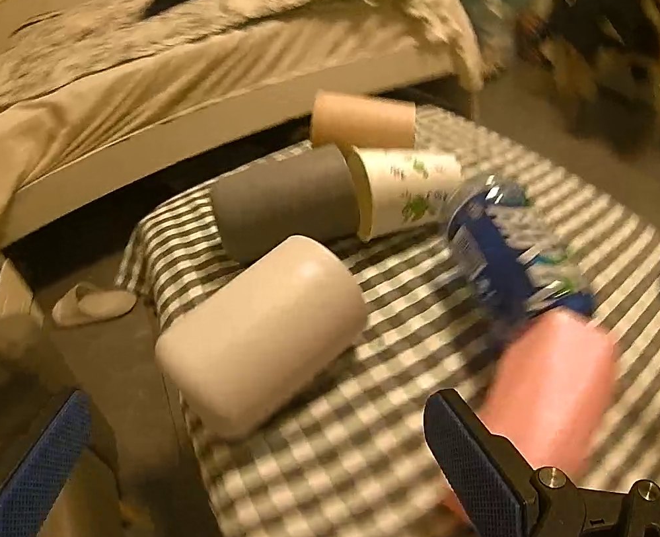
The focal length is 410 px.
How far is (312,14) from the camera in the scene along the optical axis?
3.470ft

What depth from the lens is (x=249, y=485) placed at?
7.26 inches

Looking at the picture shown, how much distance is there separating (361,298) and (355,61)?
1.179 m

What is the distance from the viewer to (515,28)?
7.020 ft

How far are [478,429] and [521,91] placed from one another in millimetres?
2224

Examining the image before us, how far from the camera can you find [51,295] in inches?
42.87

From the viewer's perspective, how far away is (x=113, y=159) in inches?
38.64

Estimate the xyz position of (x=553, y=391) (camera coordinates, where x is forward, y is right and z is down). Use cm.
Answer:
(14.7, 9.7, 5.0)

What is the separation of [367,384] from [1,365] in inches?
18.20

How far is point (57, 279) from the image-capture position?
1.145 meters

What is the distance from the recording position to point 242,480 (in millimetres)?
187

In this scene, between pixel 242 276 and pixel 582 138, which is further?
pixel 582 138

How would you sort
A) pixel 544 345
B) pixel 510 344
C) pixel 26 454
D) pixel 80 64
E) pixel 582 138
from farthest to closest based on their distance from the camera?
pixel 582 138, pixel 80 64, pixel 510 344, pixel 544 345, pixel 26 454

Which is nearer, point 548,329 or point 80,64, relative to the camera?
point 548,329

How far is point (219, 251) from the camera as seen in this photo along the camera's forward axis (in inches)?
12.86

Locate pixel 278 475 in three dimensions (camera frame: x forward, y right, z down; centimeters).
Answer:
(18.8, -2.3, 10.6)

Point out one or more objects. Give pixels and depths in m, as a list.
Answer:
- white cup (265, 326): 0.187 m
- pink faceted cup (550, 399): 0.146 m
- grey cup (285, 204): 0.278 m
- brown paper cup (361, 121): 0.325 m
- blue labelled bottle (510, 247): 0.203 m

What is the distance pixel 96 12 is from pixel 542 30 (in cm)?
192.0
